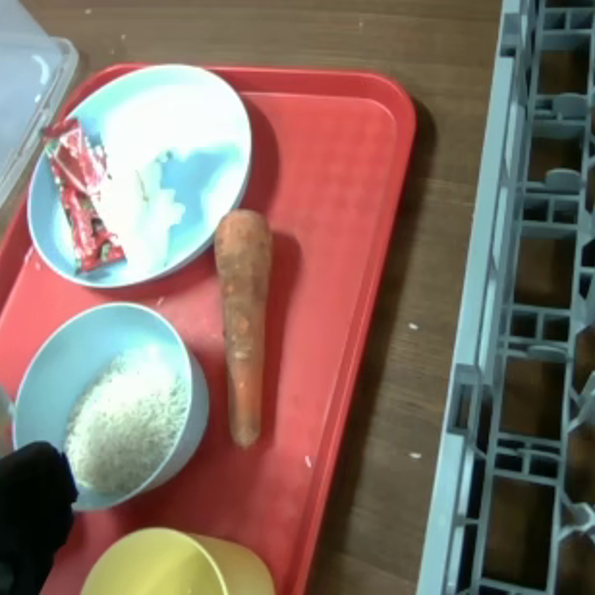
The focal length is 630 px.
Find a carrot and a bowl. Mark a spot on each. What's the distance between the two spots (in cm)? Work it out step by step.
Carrot: at (246, 240), depth: about 39.2 cm
Bowl: at (116, 327), depth: about 39.3 cm
Offset in the image plane: about 9.8 cm
Depth offset = 39.3 - 39.2 = 0.1 cm
Total distance = sqrt(offset in the image plane^2 + depth offset^2) = sqrt(9.8^2 + 0.1^2) = 9.8 cm
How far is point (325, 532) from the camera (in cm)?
34.8
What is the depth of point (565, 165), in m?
0.389
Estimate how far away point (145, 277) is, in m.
0.423
